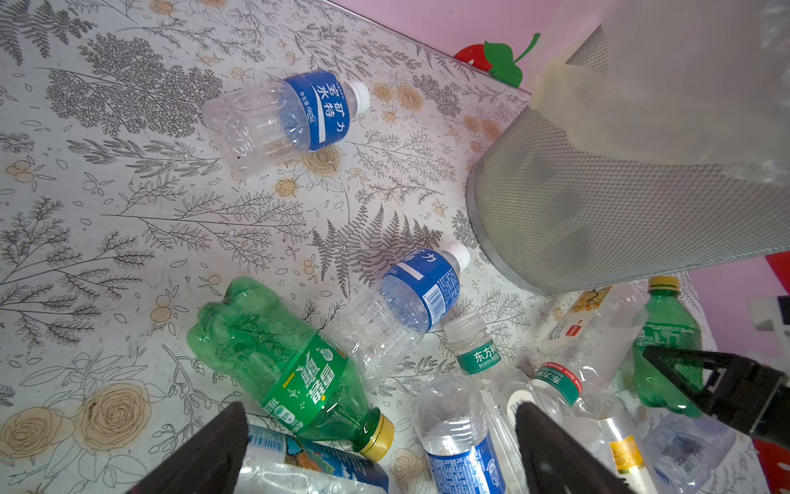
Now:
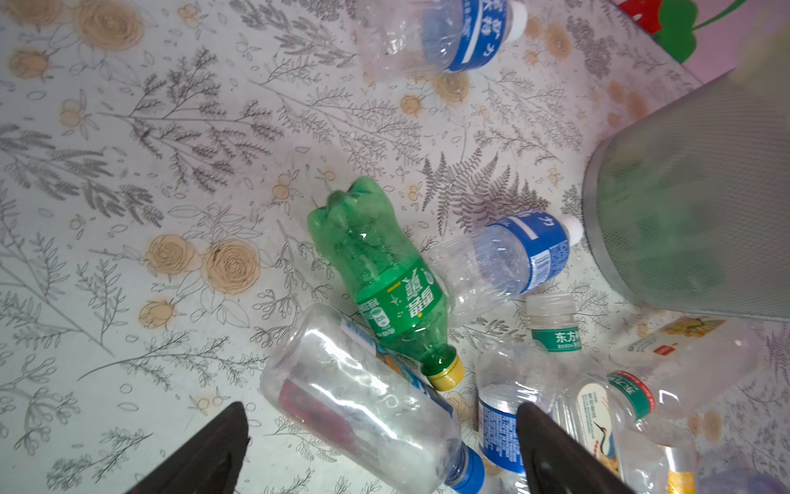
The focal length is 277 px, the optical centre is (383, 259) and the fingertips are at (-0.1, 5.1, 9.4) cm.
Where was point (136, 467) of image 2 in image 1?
out of view
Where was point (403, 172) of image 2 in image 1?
[293, 251]
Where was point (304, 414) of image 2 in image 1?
out of view
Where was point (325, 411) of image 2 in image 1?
out of view
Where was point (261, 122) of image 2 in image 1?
[125, 252]
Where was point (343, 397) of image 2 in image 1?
out of view
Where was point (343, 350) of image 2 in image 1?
[259, 465]
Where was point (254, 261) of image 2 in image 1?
[142, 399]
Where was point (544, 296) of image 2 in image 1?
[458, 320]
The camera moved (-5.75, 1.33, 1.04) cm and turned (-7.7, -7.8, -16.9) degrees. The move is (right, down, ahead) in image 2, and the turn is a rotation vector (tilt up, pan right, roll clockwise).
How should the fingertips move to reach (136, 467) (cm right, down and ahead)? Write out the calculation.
In image 1: out of view, so can't triangulate
Estimated depth: about 18.2 cm
Right of the camera: about -16.3 cm
Down from the camera: about 12.8 cm
Offset = (right, down, depth) - fingertips = (-16.3, 12.8, 18.2) - (-0.1, 5.1, 9.4) = (-16.2, 7.7, 8.8) cm
Is that point where the fingertips would close? no
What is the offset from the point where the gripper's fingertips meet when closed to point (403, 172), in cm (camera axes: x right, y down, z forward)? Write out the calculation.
In image 1: (293, 251)
Lens distortion: small
Without the rotation = (293, 251) rotated by (7.7, 7.8, 16.9) degrees = (343, 195)
Parallax in x = 343 - 403 = -60 px
Pixels from centre = 343 - 383 = -40 px
Depth = (focal length * move right - pixels from centre * move ahead) / parallax = (277 * (-5.75) - (-40) * 1.04) / (-60) = (-1592.75 - (-41.6)) / (-60) = -1551.15 / (-60) = 25.9 cm
Right of the camera: about 1.8 cm
Down from the camera: about -7.6 cm
Offset = (right, down, depth) - fingertips = (1.8, -7.6, 25.9) - (-0.1, 5.1, 9.4) = (1.9, -12.7, 16.5) cm
Is that point where the fingertips would close? no
